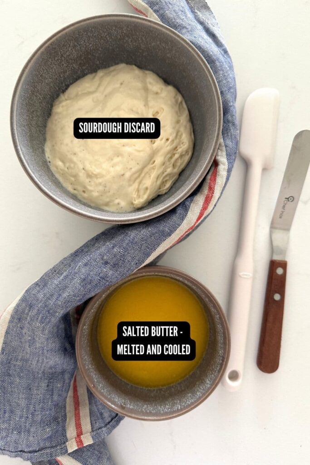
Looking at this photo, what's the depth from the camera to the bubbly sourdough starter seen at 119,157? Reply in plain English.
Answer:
The camera is separated from the bubbly sourdough starter seen at 119,157 by 48.7 centimeters.
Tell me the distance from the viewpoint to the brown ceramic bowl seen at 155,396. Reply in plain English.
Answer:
The distance between the lens and the brown ceramic bowl seen at 155,396 is 54.4 centimeters.
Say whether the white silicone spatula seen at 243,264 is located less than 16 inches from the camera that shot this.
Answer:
no
